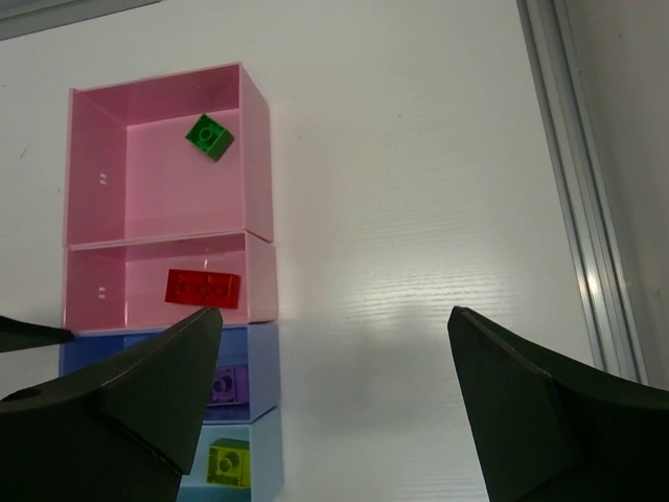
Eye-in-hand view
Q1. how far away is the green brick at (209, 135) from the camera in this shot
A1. 41.1 cm.

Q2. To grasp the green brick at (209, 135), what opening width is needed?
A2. 3.9 cm.

